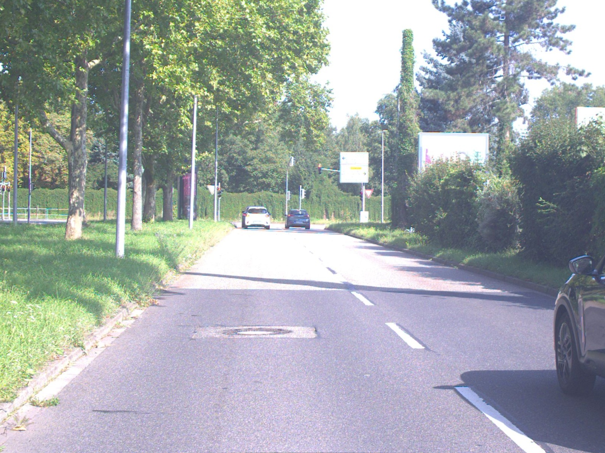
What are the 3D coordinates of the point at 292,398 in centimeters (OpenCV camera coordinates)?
(-8, 137, 1040)

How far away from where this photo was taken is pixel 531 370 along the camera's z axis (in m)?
12.4

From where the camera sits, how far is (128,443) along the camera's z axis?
8499mm

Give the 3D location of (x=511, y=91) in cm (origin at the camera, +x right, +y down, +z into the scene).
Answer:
(1261, -809, 7819)

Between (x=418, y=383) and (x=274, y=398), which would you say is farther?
(x=418, y=383)

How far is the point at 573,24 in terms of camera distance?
73.4 metres

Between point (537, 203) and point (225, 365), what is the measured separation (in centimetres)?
1801

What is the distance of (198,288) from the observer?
23762 mm

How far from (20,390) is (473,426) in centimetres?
337

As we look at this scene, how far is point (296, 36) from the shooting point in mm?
36594

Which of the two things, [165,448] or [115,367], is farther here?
[115,367]

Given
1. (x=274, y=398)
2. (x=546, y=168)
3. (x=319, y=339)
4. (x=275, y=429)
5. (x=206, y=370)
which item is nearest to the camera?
(x=275, y=429)

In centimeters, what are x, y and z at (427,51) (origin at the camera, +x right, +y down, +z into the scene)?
(695, -971, 7219)

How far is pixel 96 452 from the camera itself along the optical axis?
8.16 m

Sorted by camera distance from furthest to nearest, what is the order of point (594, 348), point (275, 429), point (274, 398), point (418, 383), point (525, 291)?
point (525, 291) → point (418, 383) → point (274, 398) → point (594, 348) → point (275, 429)

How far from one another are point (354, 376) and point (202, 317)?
6.30 m

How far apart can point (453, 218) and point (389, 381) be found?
34.5m

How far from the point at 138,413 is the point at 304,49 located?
28.2 m

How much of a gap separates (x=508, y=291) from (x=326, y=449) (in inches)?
640

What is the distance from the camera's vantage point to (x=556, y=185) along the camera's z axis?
1093 inches

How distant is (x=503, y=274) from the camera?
95.4 ft

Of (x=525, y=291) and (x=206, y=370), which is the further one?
(x=525, y=291)

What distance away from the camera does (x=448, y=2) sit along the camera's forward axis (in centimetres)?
7506
